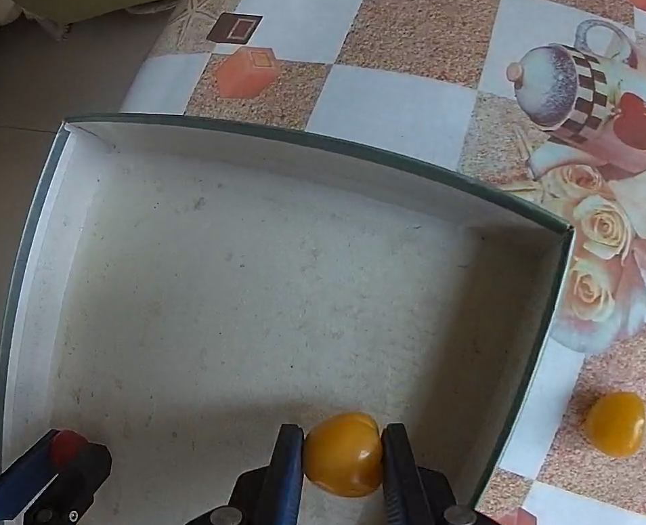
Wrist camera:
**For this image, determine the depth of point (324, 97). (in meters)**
0.167 m

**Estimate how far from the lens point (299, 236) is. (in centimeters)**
15.3 cm

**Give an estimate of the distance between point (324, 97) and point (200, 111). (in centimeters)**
5.9 cm

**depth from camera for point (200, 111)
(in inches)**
7.2 in

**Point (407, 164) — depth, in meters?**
0.115 m

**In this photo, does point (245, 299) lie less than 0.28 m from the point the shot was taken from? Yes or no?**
Yes

